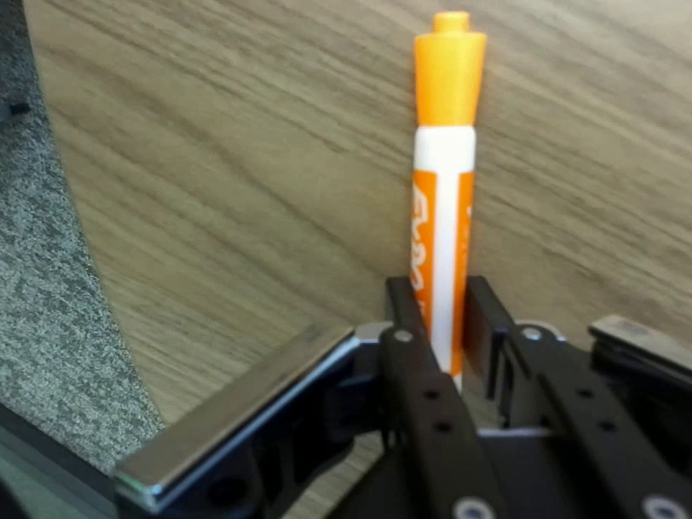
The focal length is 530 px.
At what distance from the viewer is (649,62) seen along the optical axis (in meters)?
0.143

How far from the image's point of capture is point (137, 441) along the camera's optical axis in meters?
1.184

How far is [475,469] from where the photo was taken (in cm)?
7.8

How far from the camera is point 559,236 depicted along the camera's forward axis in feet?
0.533

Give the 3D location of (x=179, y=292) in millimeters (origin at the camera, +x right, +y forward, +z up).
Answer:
(-63, 201, -12)

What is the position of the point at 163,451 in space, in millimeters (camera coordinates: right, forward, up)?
(-31, 89, -32)

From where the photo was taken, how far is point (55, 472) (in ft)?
3.859

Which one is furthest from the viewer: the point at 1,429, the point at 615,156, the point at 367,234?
the point at 1,429

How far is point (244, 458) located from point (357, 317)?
0.094m

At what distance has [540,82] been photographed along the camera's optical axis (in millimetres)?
152

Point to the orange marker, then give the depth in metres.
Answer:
(445, 148), 0.145 metres

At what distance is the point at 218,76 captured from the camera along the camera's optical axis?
0.571 feet

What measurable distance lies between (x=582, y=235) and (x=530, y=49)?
57 mm

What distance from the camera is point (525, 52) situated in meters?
0.150

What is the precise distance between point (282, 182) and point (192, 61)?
0.049 meters

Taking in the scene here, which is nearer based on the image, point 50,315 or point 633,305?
point 633,305

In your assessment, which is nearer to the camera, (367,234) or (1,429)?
(367,234)

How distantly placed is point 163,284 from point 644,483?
0.171m
